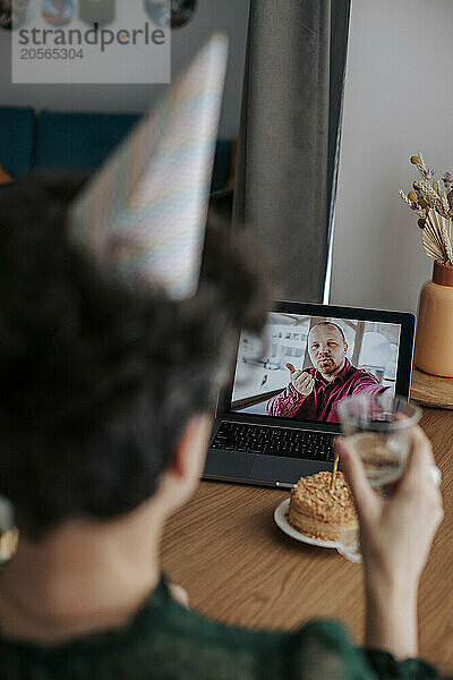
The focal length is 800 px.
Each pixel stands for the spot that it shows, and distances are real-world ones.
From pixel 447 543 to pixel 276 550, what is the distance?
0.83 feet

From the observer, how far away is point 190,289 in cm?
58

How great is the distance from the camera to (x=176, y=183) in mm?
559

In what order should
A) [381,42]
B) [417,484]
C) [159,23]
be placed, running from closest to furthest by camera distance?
[417,484]
[381,42]
[159,23]

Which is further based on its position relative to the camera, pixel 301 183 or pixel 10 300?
pixel 301 183

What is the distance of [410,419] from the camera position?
0.96m

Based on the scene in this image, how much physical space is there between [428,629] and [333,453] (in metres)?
0.45

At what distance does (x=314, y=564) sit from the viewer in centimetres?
110

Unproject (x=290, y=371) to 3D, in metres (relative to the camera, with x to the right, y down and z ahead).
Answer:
(0.12, 0.06, 1.53)

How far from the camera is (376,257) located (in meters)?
1.96

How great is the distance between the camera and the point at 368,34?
6.02 feet

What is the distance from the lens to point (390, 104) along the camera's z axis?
1854 millimetres

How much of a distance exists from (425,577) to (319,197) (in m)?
1.05

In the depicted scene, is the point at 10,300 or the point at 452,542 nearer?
the point at 10,300

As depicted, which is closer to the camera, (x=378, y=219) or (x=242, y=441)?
(x=242, y=441)

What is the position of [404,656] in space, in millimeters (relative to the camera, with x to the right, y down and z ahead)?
(178, 315, 794)

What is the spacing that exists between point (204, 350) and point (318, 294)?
1.42 metres

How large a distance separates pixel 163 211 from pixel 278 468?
85 centimetres

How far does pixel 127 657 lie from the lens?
593mm

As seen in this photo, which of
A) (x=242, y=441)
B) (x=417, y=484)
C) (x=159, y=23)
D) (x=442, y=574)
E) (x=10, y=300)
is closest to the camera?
(x=10, y=300)

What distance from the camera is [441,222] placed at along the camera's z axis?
1.64m

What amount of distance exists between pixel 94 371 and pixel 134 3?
8.11 feet

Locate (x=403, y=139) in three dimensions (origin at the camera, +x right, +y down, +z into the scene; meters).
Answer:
(0.41, -0.47, 1.86)
